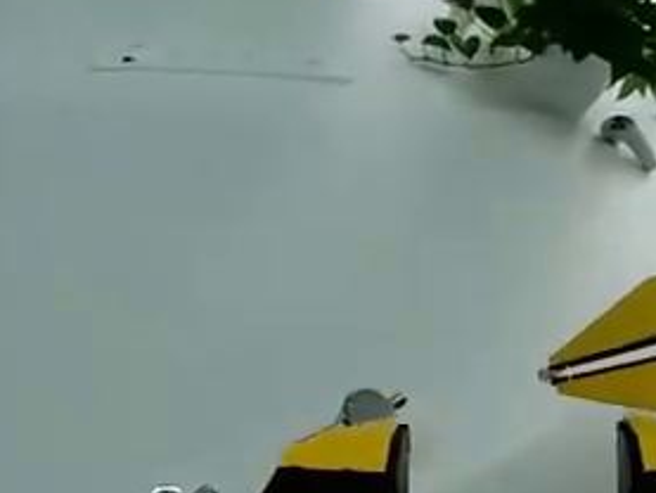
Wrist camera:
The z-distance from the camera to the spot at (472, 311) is 0.333 metres.
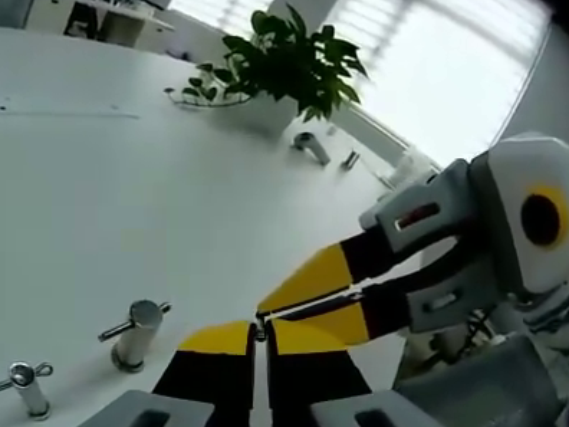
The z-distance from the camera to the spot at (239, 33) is 2.759 metres.
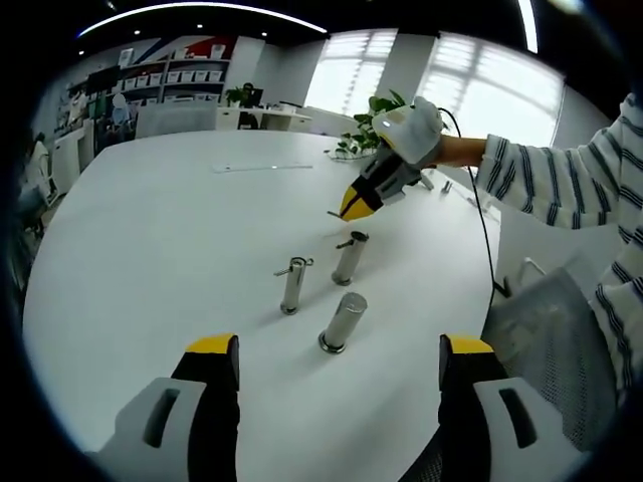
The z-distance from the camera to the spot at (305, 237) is 0.308 metres.
